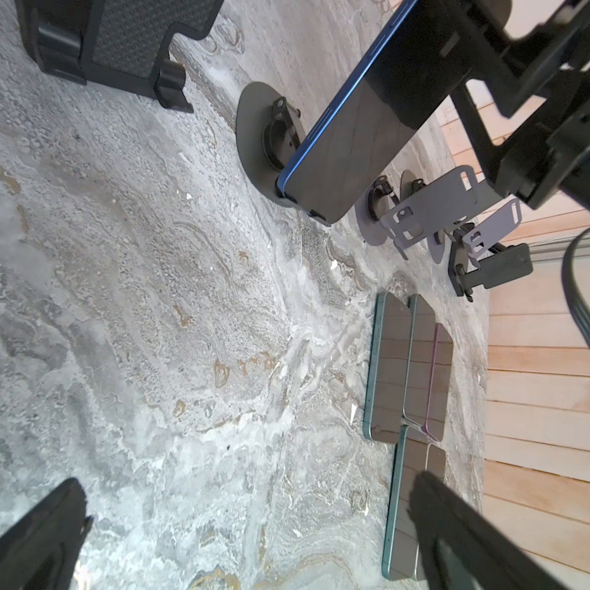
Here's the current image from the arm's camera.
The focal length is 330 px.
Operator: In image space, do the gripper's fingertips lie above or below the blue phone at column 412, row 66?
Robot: Below
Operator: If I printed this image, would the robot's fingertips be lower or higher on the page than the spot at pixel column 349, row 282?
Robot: Lower
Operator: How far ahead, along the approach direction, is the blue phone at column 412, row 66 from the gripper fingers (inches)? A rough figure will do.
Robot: Approximately 6 in
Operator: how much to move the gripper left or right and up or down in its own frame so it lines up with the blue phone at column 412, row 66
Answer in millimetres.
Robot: 87 mm right and 113 mm up
